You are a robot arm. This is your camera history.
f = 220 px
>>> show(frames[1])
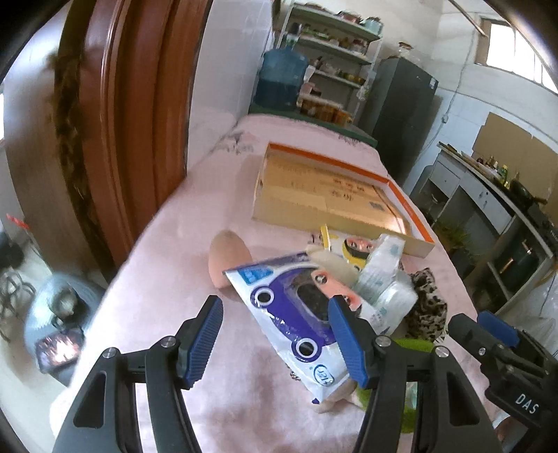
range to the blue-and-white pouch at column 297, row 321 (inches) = 4.8
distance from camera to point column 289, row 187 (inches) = 13.4
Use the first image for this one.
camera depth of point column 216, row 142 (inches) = 18.3
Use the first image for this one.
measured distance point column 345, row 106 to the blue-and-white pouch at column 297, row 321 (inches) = 104.6
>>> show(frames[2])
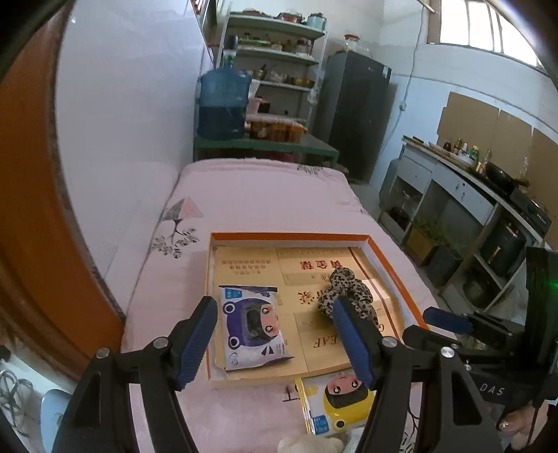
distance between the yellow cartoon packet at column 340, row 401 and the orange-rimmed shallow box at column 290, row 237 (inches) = 10.4
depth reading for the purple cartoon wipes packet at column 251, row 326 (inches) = 8.9
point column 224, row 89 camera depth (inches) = 33.0
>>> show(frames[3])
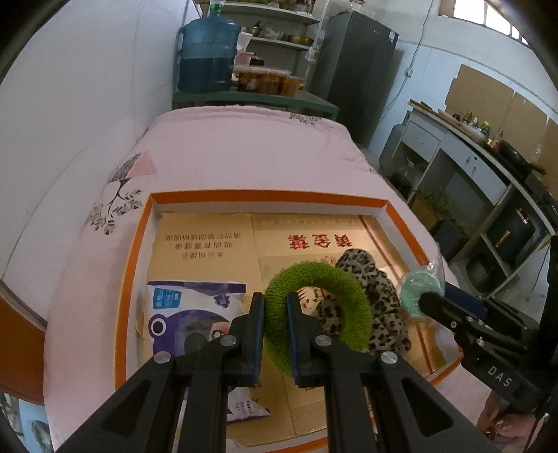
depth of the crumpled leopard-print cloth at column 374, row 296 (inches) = 6.1
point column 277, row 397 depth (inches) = 4.8
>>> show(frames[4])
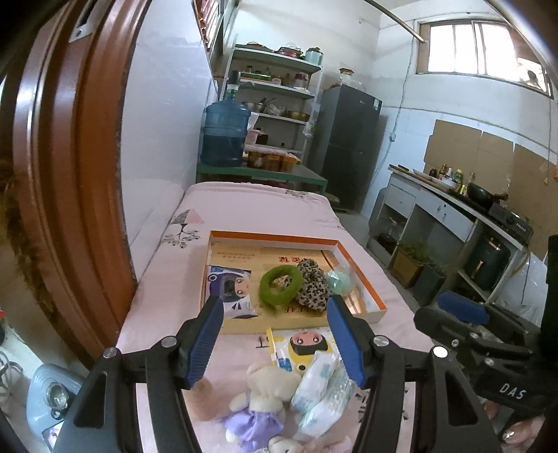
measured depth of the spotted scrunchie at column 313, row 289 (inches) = 13.3
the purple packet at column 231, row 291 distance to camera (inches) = 12.1
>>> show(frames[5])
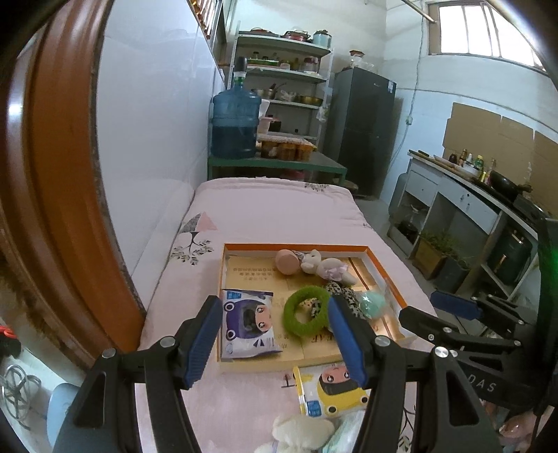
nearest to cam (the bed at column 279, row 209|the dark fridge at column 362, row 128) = bed
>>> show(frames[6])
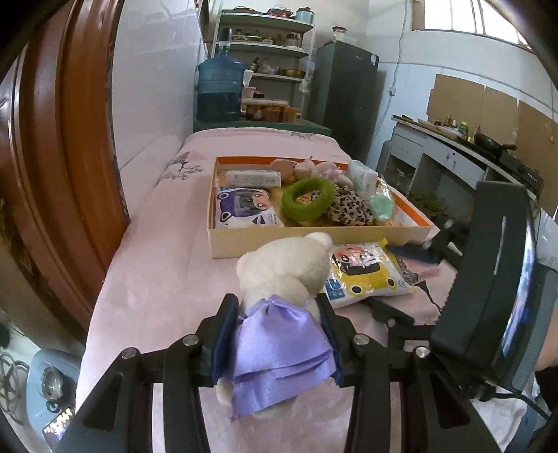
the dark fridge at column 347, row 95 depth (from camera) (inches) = 70.4
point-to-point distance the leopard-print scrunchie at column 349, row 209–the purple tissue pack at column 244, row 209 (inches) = 5.2
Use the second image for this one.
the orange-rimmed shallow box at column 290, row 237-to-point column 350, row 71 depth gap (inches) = 44.1
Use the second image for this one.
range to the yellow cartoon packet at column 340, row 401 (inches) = 7.0
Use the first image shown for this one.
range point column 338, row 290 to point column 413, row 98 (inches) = 99.9
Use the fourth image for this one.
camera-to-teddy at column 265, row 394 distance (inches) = 7.0
